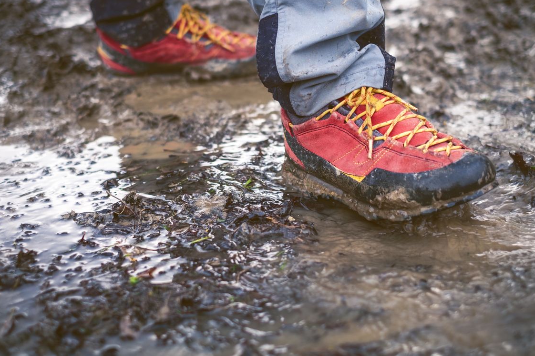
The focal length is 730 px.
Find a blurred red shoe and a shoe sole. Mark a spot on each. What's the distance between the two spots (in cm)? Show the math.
Blurred red shoe: pixel (185, 50), depth ≈ 139.0 cm
Shoe sole: pixel (359, 206), depth ≈ 92.5 cm
Gap across the image ≈ 38.5 cm
Depth gap = 139.0 - 92.5 = 46.5 cm
Straight-line distance = sqrt(gap across the image^2 + depth gap^2) = sqrt(38.5^2 + 46.5^2) = 60.4 cm
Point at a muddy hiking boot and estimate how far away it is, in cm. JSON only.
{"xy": [382, 158], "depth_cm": 89.7}
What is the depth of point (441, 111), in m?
1.21
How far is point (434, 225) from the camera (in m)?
0.90
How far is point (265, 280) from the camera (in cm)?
81.8
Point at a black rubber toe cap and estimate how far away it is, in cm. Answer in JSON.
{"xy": [433, 180], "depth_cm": 85.8}
